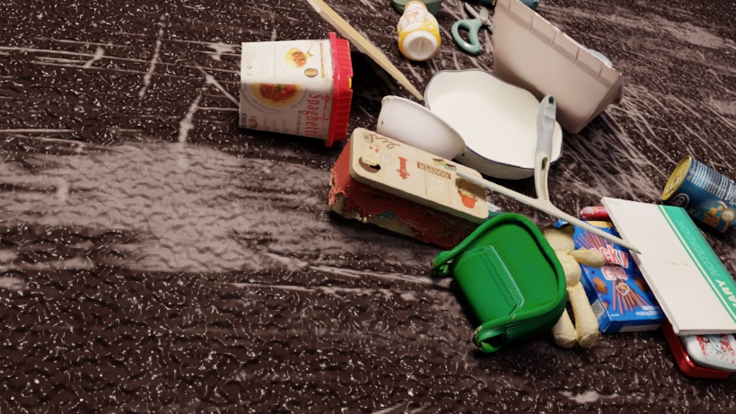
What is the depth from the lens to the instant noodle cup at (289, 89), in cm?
97.3
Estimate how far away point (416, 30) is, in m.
1.210
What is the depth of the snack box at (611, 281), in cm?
100.6
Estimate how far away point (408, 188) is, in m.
0.894
